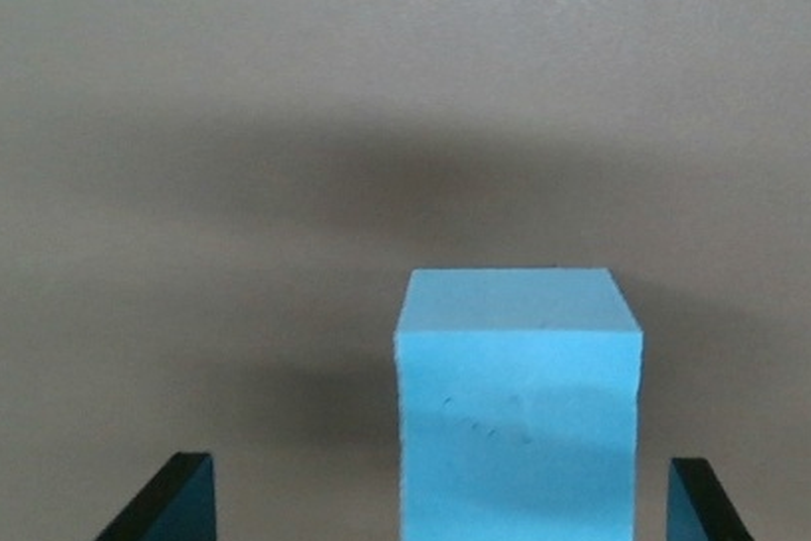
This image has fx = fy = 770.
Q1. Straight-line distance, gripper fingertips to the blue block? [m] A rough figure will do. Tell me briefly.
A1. About 0.04 m.

